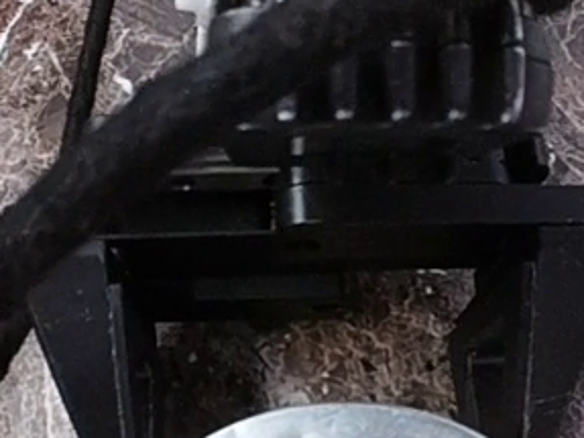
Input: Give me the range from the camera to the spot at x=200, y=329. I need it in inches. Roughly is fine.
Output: Close to 8 inches.
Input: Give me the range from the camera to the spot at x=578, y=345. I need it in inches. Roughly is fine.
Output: Close to 5 inches.
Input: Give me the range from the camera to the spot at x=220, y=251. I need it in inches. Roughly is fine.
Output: Close to 6 inches.
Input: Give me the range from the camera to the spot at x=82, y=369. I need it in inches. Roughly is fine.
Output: Close to 5 inches.
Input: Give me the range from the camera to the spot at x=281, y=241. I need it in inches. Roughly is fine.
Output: Close to 6 inches.
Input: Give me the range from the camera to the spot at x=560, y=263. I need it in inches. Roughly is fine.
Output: Close to 5 inches.
